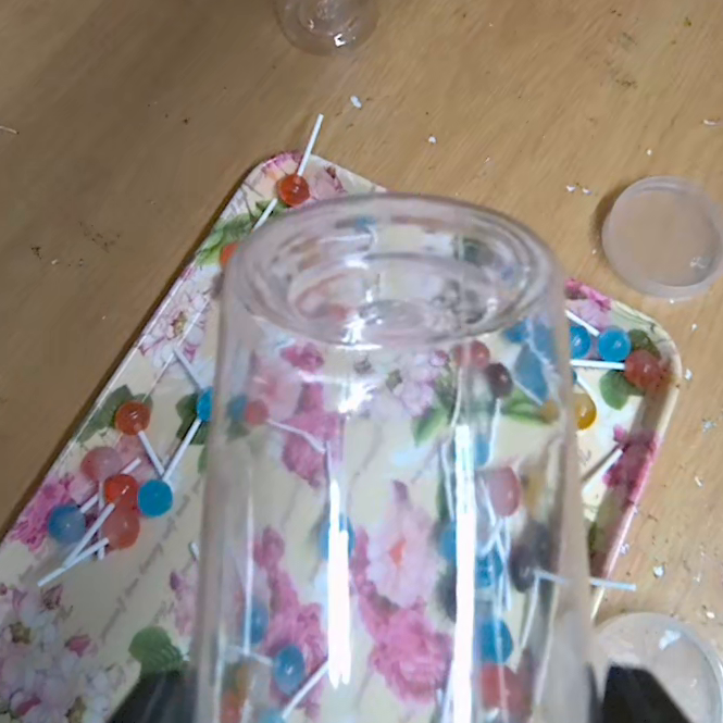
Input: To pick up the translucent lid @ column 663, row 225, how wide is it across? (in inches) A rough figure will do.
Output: For the translucent lid @ column 663, row 225, the width is 2 in.
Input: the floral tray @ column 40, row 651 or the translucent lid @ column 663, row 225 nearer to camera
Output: Out of the floral tray @ column 40, row 651 and the translucent lid @ column 663, row 225, closest to the camera is the floral tray.
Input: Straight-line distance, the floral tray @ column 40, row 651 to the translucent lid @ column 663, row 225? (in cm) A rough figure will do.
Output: The vector from the floral tray @ column 40, row 651 to the translucent lid @ column 663, row 225 has a length of 31 cm.
